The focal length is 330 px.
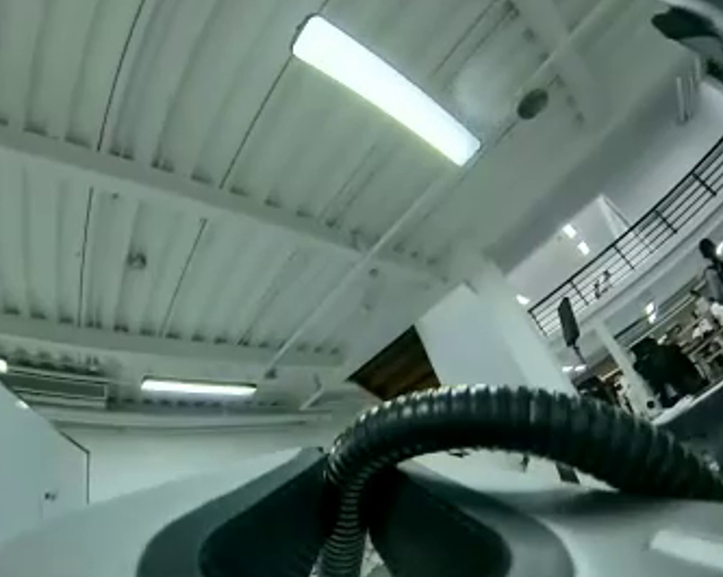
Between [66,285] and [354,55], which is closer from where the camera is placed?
[354,55]

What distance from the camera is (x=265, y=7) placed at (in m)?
1.191

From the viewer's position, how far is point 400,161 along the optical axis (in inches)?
84.17

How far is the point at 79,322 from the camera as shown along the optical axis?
7.303ft

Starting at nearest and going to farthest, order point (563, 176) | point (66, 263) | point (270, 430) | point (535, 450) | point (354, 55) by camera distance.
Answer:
point (535, 450) → point (354, 55) → point (66, 263) → point (563, 176) → point (270, 430)

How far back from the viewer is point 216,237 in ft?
6.972

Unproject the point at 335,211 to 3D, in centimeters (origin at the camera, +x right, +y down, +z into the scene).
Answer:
(-18.2, -55.0, 229.0)

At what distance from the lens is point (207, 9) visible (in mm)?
1110

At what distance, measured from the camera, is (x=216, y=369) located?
3.374 meters

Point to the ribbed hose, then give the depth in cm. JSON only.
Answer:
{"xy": [548, 419], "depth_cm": 8.1}

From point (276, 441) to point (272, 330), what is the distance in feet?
6.997

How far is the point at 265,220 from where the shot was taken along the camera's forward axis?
1.933m

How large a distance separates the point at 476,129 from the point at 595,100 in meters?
0.971

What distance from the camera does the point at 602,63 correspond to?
182.0cm

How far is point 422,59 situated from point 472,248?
5.487 ft

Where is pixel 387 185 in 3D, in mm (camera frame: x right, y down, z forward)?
(188, -730, 2263)

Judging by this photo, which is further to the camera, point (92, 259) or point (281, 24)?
point (92, 259)

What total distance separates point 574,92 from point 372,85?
63.42 inches
